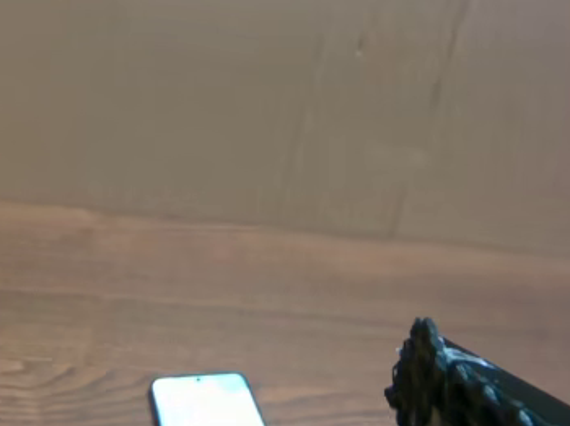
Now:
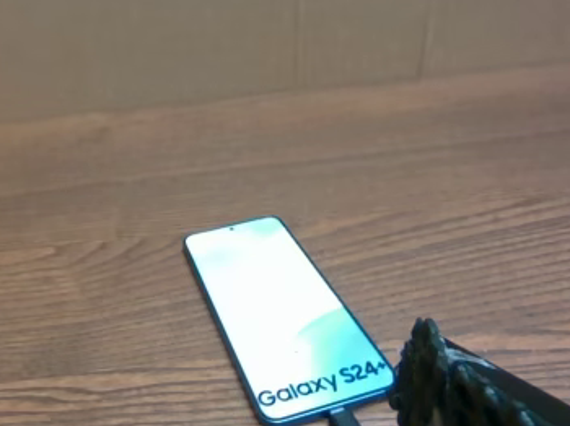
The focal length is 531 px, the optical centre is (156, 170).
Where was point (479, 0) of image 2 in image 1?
[454, 182]
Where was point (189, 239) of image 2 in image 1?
[156, 383]
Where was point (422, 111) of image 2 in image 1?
[388, 278]
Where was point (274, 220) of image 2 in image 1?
[239, 377]
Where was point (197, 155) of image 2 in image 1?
[175, 282]
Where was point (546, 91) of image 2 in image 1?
[501, 280]
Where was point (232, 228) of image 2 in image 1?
[199, 379]
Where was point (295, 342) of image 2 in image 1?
out of view
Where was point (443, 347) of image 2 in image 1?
on the gripper
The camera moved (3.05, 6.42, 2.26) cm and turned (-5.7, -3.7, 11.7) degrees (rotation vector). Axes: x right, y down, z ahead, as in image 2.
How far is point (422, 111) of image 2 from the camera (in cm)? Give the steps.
In image 1: (388, 278)
Lens distortion: small
With the camera's turn undone = (388, 278) rotated by (5.7, 3.7, -11.7) degrees = (439, 173)
Parallax in y = 173 - 111 = 62 px
Pixels from centre = 173 - 170 = 3 px
Depth = (focal length · move down - pixels from centre · move ahead) / parallax = (531 · 6.42 - 3 · 2.26) / 62 = (3409.02 - 6.78) / 62 = 3402.24 / 62 = 54.9 cm
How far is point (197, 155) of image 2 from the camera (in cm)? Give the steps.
In image 1: (175, 282)
Lens distortion: small
With the camera's turn undone = (175, 282) rotated by (5.7, 3.7, -11.7) degrees = (226, 219)
Parallax in y = 219 - 155 = 64 px
Pixels from centre = 219 - 170 = 49 px
Depth = (focal length · move down - pixels from centre · move ahead) / parallax = (531 · 6.42 - 49 · 2.26) / 64 = (3409.02 - 110.74) / 64 = 3298.28 / 64 = 51.5 cm
